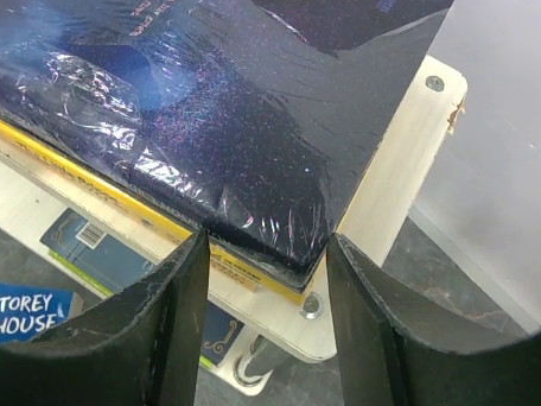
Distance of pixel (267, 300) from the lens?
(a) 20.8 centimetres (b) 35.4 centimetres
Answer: a
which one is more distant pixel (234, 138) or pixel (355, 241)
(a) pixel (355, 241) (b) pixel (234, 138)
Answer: a
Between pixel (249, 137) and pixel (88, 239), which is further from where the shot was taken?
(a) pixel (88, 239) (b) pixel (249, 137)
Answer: a
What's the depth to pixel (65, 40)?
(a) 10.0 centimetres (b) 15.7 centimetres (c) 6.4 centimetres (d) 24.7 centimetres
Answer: b
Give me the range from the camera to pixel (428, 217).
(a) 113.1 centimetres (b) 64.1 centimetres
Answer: b
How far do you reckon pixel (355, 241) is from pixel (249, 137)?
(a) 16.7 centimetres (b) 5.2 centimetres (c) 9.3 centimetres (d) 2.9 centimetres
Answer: c
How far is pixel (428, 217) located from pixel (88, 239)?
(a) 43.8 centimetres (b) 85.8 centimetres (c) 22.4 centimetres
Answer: a
